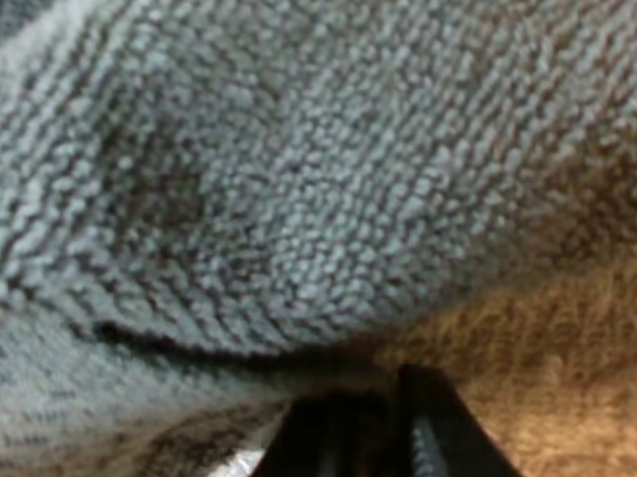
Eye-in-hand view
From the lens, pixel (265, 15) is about 10 centimeters away.
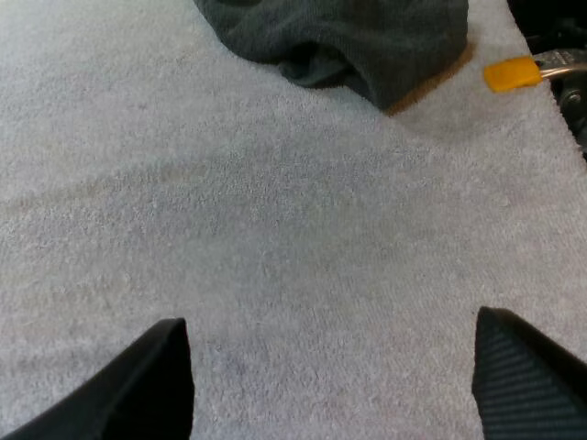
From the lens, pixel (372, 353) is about 29 centimeters away.
